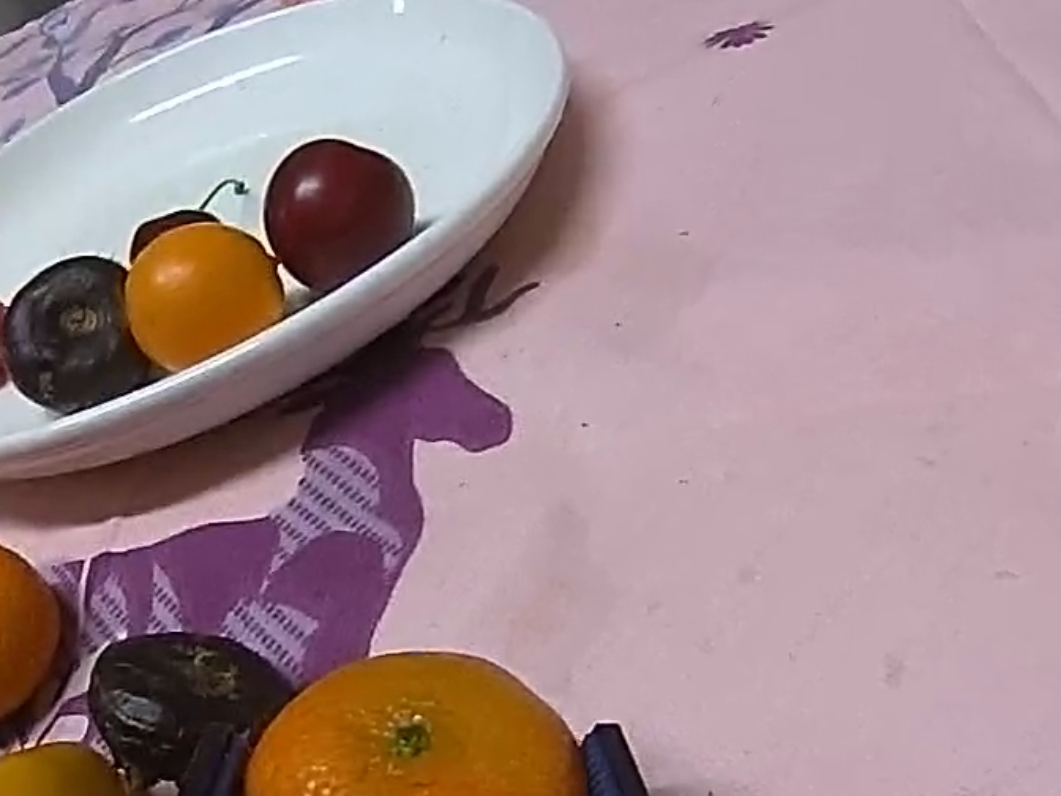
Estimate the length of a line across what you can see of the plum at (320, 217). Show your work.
Real span ≈ 3.8 cm
Opposite edges: (273, 252), (395, 163)
Apparent span = √((395 - 273)² + (252 - 163)²) = 151 px
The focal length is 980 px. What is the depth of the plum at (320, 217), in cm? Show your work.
Distance = focal length · real span / apparent span = 980 · 3.8 / 151 = 24.7 cm
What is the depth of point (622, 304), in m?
0.218
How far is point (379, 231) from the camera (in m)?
0.234
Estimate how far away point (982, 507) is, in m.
0.150
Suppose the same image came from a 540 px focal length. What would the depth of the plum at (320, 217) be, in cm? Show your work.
Distance = focal length · real span / apparent span = 540 · 3.8 / 151 = 13.6 cm
